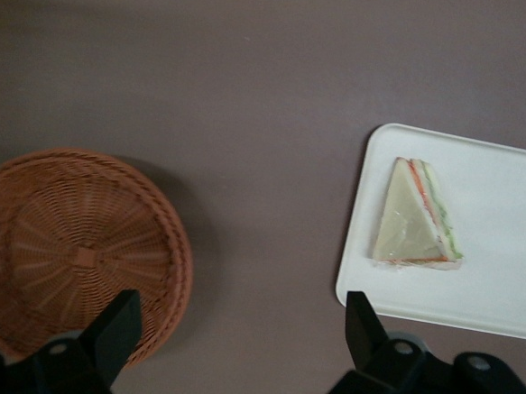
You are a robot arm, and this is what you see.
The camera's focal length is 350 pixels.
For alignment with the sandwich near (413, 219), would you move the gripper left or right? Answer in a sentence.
To grasp the sandwich near (413, 219), the jaws have to slide right.
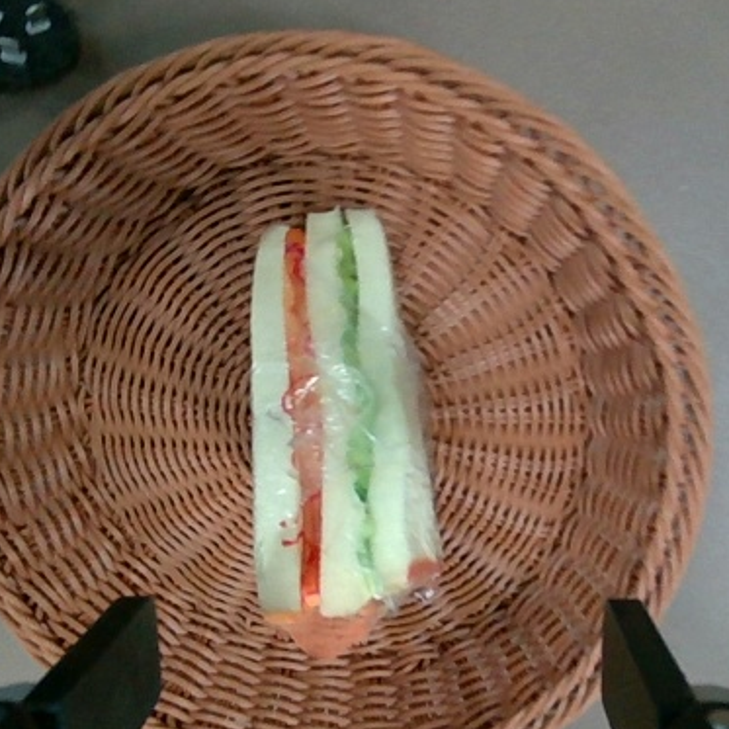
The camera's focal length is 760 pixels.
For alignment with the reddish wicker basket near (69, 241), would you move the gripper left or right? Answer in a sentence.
To grasp the reddish wicker basket near (69, 241), the jaws have to slide left.
